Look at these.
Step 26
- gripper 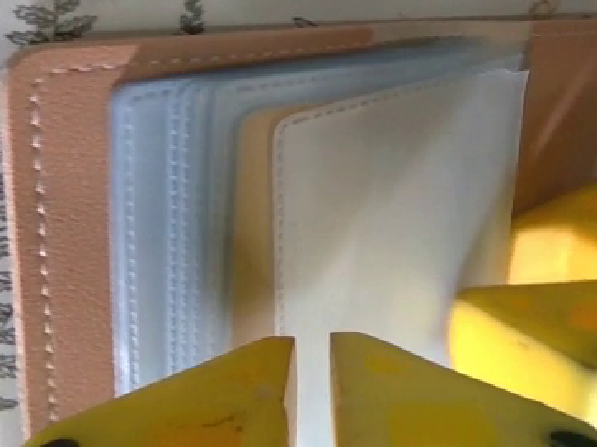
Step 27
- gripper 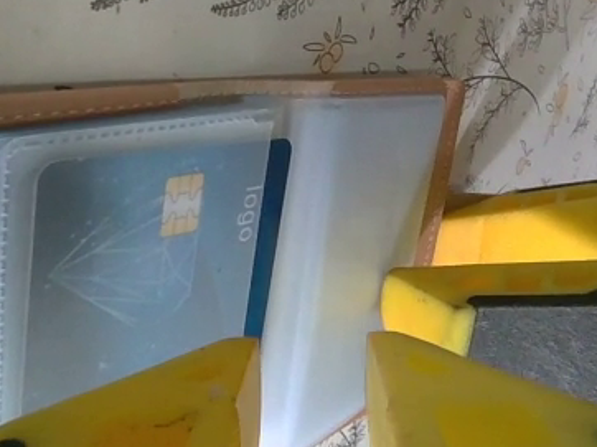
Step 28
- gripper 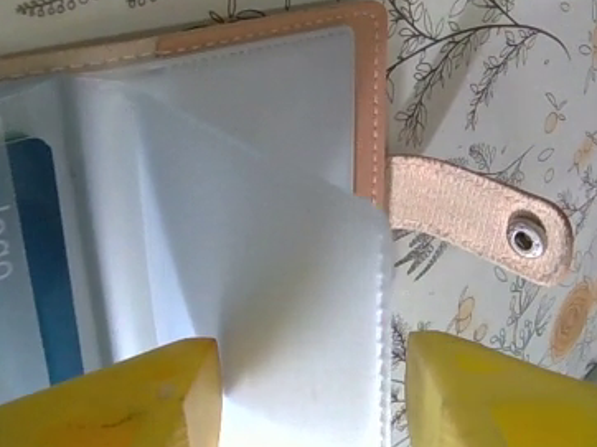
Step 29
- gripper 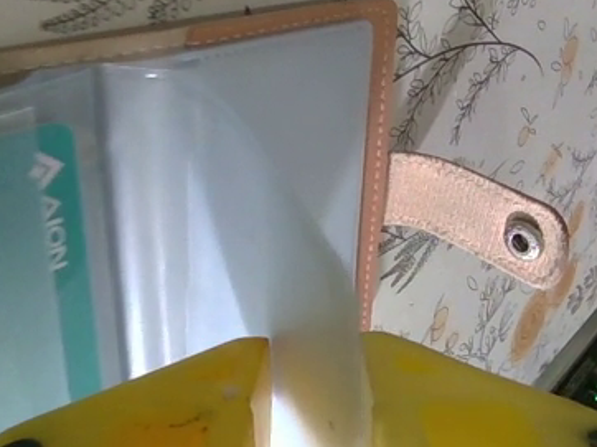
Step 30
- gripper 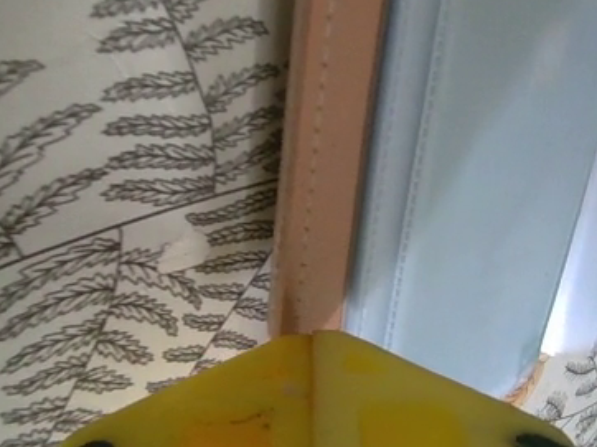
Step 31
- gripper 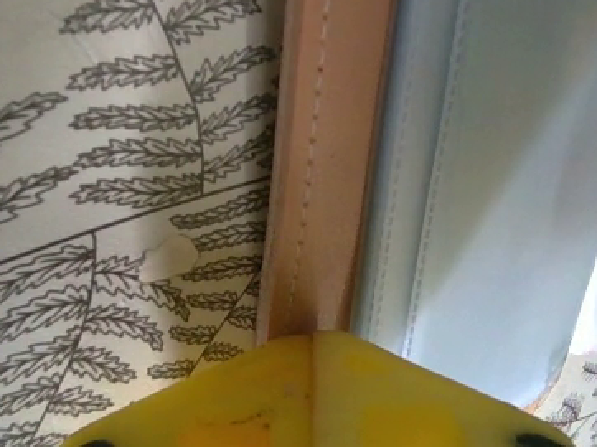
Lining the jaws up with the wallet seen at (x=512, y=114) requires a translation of 31 mm to the right and 30 mm up.
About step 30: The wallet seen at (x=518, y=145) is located 52 mm from the end effector's fingertips.
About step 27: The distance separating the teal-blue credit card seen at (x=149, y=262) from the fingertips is 38 mm.
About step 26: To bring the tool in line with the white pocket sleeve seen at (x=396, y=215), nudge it right.
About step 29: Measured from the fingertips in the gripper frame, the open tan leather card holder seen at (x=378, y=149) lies 16 mm to the right, 0 mm up and 69 mm forward.
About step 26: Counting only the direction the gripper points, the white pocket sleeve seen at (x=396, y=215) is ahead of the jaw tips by 26 mm.
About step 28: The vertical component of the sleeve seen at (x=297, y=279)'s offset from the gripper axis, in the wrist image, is 16 mm up.
